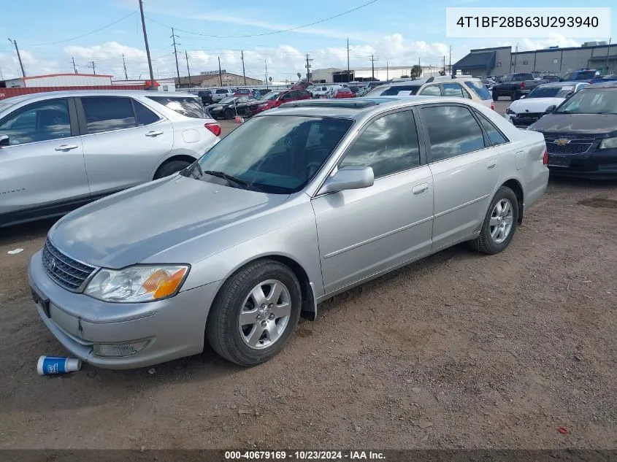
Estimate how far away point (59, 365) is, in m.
3.16
